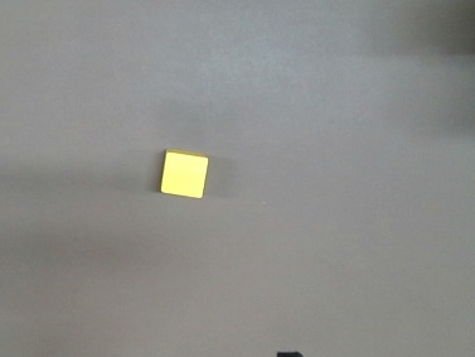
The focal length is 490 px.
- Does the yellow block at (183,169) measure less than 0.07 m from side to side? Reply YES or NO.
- YES.
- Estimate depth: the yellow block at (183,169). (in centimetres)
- 57.9 cm.
